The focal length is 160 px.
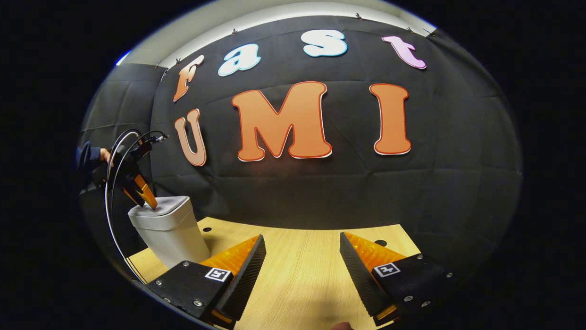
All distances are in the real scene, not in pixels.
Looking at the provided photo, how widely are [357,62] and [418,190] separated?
0.632 meters

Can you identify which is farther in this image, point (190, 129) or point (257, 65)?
point (190, 129)

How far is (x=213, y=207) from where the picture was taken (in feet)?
2.390

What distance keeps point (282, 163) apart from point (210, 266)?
19.50 inches

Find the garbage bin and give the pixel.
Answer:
(171,230)

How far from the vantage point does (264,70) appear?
498 mm

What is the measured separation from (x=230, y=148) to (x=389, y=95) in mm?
676

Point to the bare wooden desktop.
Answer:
(300,279)

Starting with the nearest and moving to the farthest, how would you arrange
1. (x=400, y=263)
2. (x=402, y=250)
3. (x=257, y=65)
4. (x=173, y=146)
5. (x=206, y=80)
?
(x=400, y=263) → (x=402, y=250) → (x=257, y=65) → (x=206, y=80) → (x=173, y=146)

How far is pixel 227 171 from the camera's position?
63.3 centimetres

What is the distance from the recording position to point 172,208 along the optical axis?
30.8 cm

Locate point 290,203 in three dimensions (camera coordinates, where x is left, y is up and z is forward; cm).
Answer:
(1.1, -18.2, 60.4)

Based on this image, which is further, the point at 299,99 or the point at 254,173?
the point at 254,173

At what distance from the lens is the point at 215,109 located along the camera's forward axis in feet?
1.909

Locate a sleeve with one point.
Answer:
(87, 154)

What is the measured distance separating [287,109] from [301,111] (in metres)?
0.052

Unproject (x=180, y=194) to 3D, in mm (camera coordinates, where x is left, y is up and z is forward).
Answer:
(751, -211, 773)

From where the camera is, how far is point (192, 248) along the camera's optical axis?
0.320m

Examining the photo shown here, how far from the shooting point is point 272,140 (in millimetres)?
542

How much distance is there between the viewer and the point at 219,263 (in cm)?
8.2
